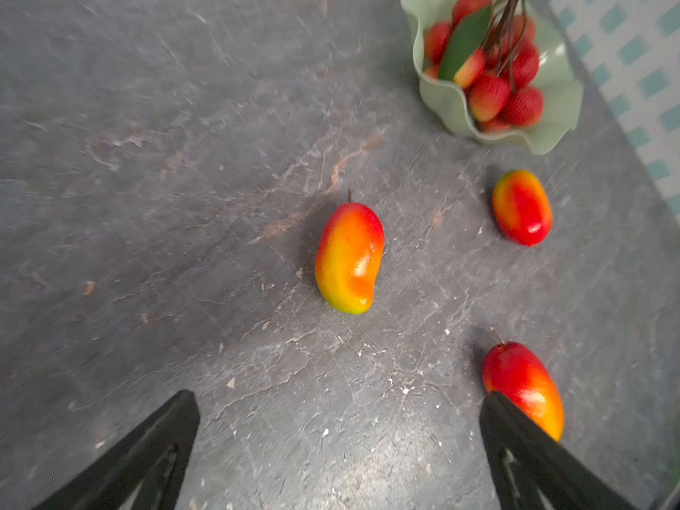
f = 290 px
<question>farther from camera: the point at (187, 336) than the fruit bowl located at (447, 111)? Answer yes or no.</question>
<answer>No</answer>
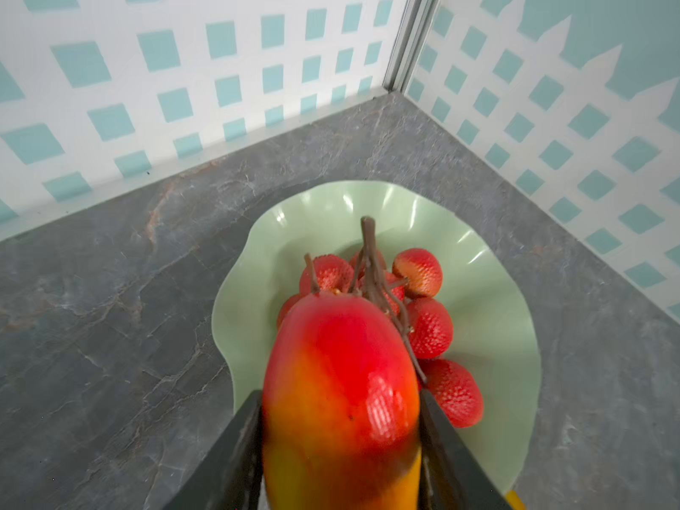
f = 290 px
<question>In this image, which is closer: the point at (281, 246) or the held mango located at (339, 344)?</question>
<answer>The held mango located at (339, 344)</answer>
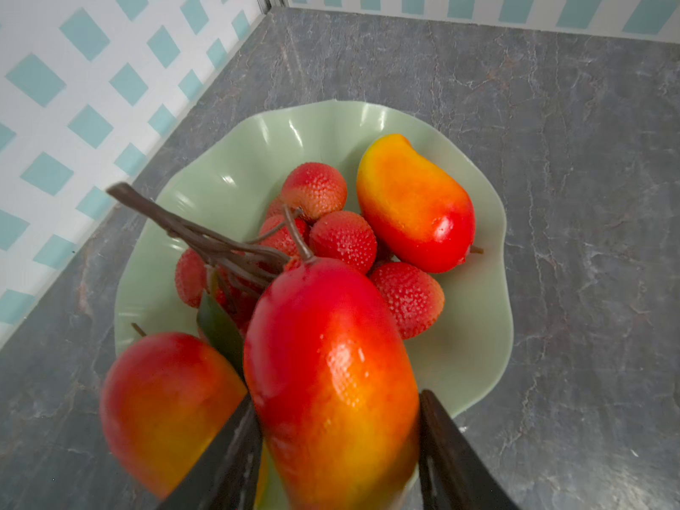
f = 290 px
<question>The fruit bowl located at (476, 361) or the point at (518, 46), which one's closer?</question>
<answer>The fruit bowl located at (476, 361)</answer>
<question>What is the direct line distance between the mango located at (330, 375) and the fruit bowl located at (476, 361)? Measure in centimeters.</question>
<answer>9.3 centimeters</answer>
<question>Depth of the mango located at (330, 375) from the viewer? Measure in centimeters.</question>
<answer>7.3 centimeters</answer>
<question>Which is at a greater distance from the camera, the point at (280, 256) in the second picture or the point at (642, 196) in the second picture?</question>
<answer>The point at (642, 196) in the second picture</answer>
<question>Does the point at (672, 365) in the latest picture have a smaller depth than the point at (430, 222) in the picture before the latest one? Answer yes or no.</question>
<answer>Yes</answer>
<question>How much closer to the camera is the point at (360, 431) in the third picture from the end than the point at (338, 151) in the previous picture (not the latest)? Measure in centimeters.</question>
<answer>14.2 centimeters</answer>
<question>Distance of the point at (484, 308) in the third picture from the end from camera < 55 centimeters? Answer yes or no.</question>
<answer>Yes</answer>
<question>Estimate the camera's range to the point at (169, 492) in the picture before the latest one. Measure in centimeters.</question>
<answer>18.0 centimeters</answer>
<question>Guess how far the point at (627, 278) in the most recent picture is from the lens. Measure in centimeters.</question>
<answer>18.6 centimeters</answer>
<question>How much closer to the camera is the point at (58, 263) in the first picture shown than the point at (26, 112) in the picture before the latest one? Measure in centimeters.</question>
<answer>3.5 centimeters</answer>
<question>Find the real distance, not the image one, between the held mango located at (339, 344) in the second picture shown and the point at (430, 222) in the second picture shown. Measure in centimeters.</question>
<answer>20.6 centimeters</answer>
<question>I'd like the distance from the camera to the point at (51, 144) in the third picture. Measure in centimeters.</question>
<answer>26.8 centimeters</answer>
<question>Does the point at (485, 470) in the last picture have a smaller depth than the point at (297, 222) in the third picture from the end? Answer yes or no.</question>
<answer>Yes</answer>
